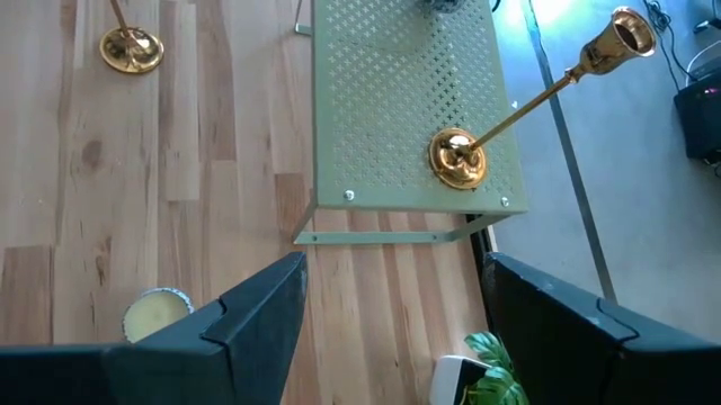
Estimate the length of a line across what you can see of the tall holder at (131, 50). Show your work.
Real span: about 5.7 cm
Opposite edges: (106, 62), (138, 28)
Span in the image = sqrt((138 - 106)^2 + (62 - 28)^2) = 47 px
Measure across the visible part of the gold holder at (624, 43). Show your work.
Real span: about 19.5 cm
Opposite edges: (436, 174), (649, 27)
Span in the image = sqrt((649 - 436)^2 + (174 - 27)^2) = 259 px
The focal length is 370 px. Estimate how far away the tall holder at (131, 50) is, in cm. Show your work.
Distance = focal length * real span / span in the image = 370 * 5.7 / 47 = 44.9 cm
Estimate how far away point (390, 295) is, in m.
0.475
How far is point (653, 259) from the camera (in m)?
1.864
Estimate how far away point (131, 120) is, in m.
0.428
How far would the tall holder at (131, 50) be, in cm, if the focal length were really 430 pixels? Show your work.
Distance = focal length * real span / span in the image = 430 * 5.7 / 47 = 52.1 cm
